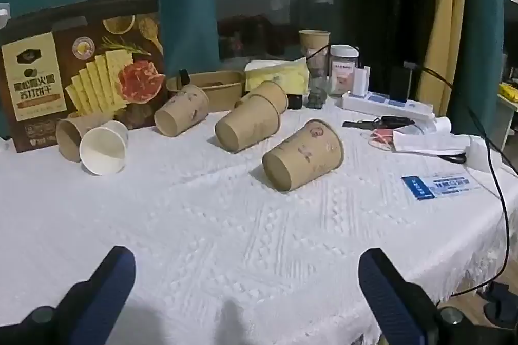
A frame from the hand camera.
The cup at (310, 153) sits 36.6 centimetres from the camera.
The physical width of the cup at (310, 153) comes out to 5.9 centimetres.
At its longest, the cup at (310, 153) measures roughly 9.9 centimetres.
